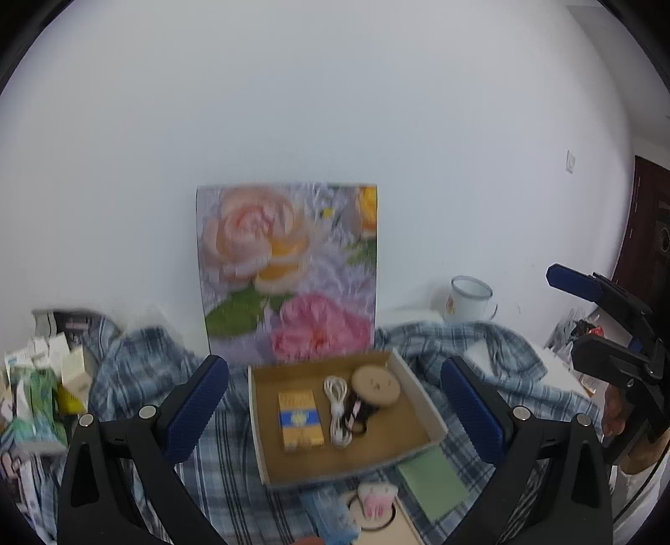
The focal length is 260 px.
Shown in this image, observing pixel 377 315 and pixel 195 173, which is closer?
pixel 195 173

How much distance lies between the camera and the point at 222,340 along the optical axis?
39.2 centimetres

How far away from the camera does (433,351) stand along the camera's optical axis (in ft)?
1.347

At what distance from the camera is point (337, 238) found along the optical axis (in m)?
0.414

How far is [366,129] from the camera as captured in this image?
0.409 metres

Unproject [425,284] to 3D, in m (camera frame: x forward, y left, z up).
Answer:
(0.615, -0.225, -0.003)

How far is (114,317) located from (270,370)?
363 millimetres

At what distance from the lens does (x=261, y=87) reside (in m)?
0.319

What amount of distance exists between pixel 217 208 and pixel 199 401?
0.347 meters

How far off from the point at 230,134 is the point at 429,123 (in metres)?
0.388

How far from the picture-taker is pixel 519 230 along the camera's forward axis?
0.664 m

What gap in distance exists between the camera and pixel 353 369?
411 mm

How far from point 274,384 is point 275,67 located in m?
0.518

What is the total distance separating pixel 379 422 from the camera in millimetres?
332

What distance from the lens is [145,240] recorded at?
1.174 feet

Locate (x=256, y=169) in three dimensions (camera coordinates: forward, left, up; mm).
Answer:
(382, 128, 187)

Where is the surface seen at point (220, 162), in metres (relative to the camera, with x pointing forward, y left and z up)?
(0.355, 0.184, 0.196)

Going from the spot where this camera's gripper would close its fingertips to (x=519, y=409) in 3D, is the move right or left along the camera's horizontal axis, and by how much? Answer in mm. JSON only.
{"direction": "right", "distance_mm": 62}

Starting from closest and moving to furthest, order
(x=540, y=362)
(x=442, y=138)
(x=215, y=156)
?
(x=215, y=156)
(x=540, y=362)
(x=442, y=138)

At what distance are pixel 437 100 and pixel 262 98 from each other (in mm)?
360

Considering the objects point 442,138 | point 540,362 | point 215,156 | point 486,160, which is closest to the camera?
point 215,156

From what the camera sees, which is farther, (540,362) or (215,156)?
(540,362)

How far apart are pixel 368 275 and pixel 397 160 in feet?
0.776

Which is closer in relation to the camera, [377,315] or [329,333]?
[329,333]

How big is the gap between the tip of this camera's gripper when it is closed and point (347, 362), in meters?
0.287

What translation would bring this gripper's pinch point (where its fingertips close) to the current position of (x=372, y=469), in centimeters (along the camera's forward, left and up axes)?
(11.7, -4.5, -18.8)

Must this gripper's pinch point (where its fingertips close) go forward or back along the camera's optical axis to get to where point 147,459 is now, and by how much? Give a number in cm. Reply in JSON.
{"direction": "back", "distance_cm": 8.9}
